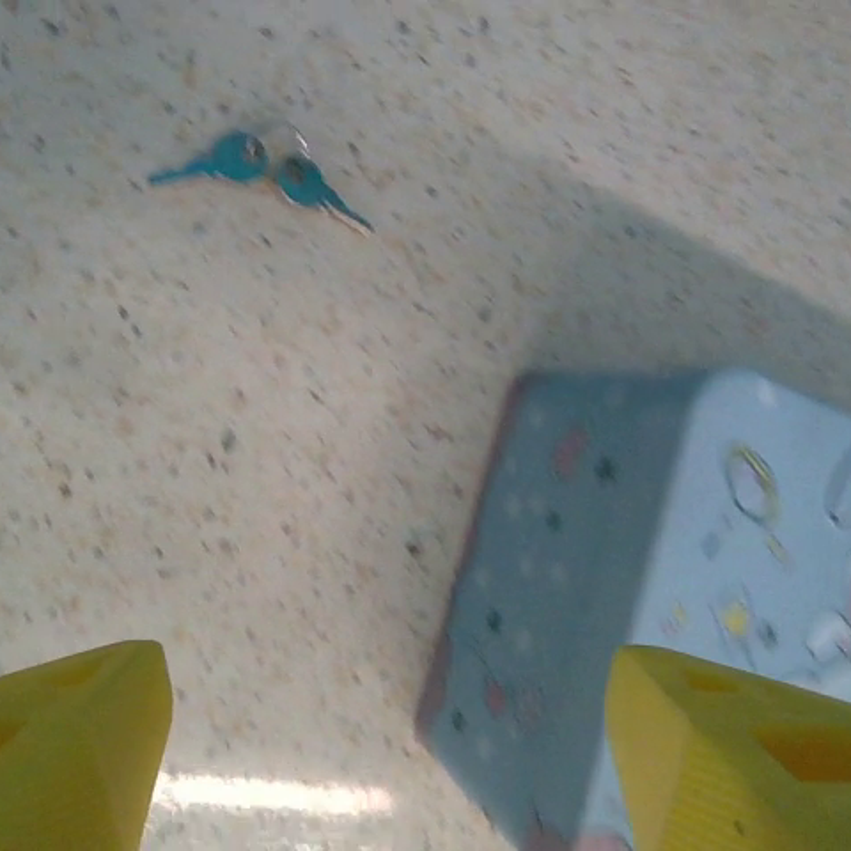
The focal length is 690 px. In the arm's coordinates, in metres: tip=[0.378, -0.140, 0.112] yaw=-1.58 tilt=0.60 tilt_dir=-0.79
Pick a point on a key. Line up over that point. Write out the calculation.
Key: pixel (233, 160)
Where the gripper would land: (226, 531)
Error right in the image ≈ 0.002 m
Error up in the image ≈ 0.097 m
Image right, in the arm's axes = (cos(yaw), sin(yaw)) = (cos(-1.58), sin(-1.58)) = (-0.009, -1.000)
Image up, in the arm's axes = (-sin(yaw), cos(yaw)) = (1.000, -0.009)
Move = error right × image right + error up × image up = 0.002 × (-0.009, -1.000) + 0.097 × (1.000, -0.009) = (0.097, -0.003) m
New position = tip + move = (0.378, -0.140) + (0.097, -0.003) = (0.475, -0.143) m
Distance to move = √(0.097² + (-0.003)²) = 0.097 m
Lined up to begin with (within 0.02 m)? 0.097 ≥ 0.02, so no
